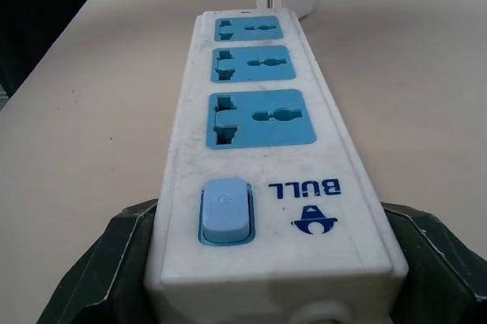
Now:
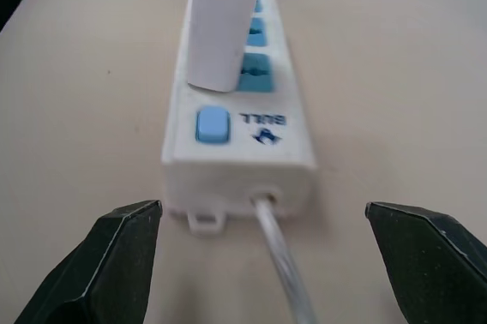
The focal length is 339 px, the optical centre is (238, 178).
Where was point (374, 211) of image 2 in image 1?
on the gripper
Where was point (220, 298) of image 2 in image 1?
out of view
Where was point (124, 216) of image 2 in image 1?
on the gripper
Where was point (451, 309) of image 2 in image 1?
on the gripper
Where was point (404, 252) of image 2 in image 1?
on the gripper
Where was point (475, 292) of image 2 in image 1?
on the gripper
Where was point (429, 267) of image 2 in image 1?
on the gripper
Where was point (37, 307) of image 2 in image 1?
on the gripper
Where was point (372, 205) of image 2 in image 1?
on the gripper
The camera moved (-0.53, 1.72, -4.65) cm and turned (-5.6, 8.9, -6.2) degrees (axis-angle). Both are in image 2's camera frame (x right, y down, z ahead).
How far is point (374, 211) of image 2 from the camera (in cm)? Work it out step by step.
Same point in image 1: it moves with the camera, so can't triangulate
Estimated depth ≈ 10.3 cm
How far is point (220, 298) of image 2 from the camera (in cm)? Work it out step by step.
Same point in image 1: out of view, so can't triangulate
Estimated depth ≈ 12.8 cm
